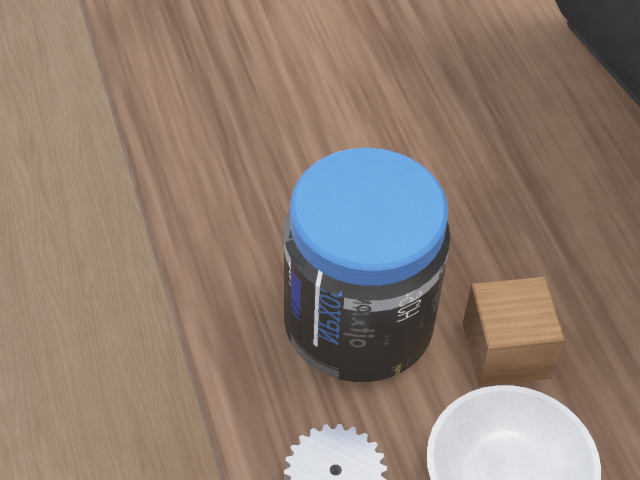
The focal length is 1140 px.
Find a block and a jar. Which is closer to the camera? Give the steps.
Block: pixel (512, 331), depth ≈ 52.8 cm
Jar: pixel (364, 263), depth ≈ 47.7 cm
Depths: 47.7 < 52.8
Closer to the camera: jar
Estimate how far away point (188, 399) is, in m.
1.240
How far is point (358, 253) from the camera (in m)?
0.480
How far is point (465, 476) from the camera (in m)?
0.519
